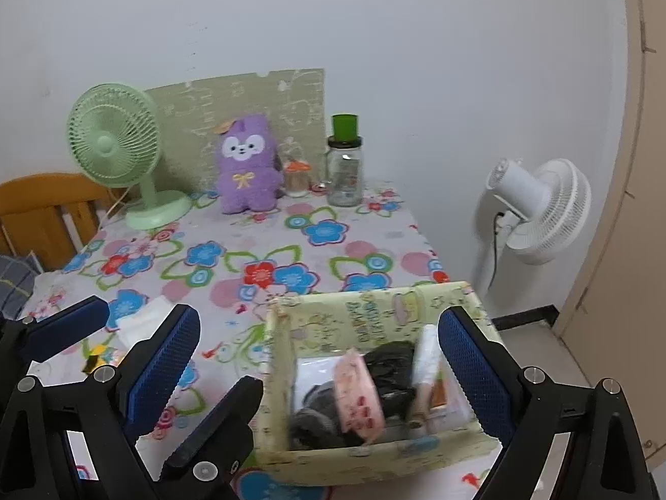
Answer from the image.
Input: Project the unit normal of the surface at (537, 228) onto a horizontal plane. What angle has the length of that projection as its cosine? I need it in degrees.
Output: ~25 deg
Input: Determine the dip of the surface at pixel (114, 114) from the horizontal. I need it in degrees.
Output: ~84 deg
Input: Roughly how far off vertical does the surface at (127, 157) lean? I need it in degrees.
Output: ~15 deg
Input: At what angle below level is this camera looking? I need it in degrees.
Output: ~34 deg
